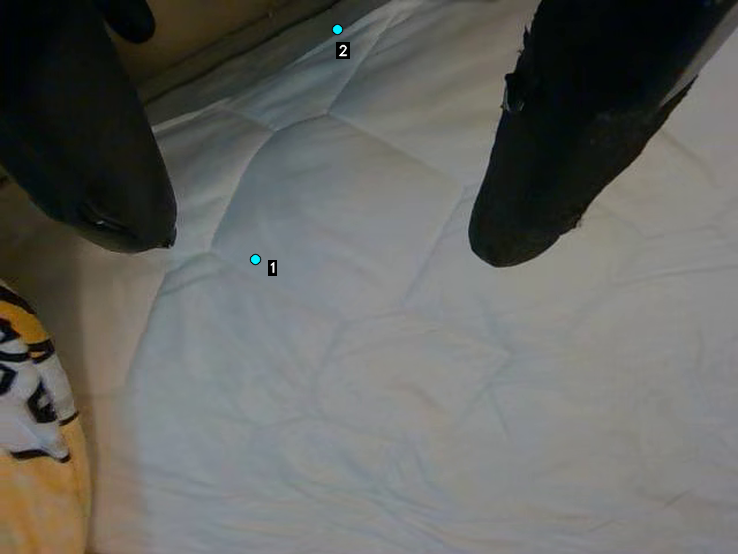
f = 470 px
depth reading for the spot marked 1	11 in
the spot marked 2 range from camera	13 in
